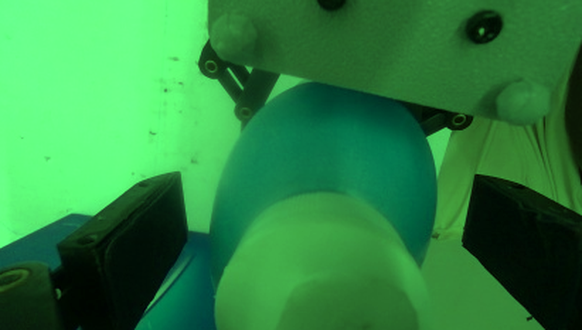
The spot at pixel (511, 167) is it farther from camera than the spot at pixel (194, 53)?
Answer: yes
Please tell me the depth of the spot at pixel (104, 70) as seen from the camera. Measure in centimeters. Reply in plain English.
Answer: The distance between the lens and the spot at pixel (104, 70) is 30.4 centimeters.
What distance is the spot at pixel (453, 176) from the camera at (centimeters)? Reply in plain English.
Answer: In camera coordinates, the spot at pixel (453, 176) has a depth of 47.3 centimeters.
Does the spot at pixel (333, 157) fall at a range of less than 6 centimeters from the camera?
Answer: no
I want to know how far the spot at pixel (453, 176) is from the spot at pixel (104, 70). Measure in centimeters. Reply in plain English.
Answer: A straight line from the spot at pixel (453, 176) to the spot at pixel (104, 70) would be 48.2 centimeters long.
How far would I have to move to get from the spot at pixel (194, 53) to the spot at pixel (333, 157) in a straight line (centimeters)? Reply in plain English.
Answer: The straight-line distance between the spot at pixel (194, 53) and the spot at pixel (333, 157) is 27.2 centimeters.
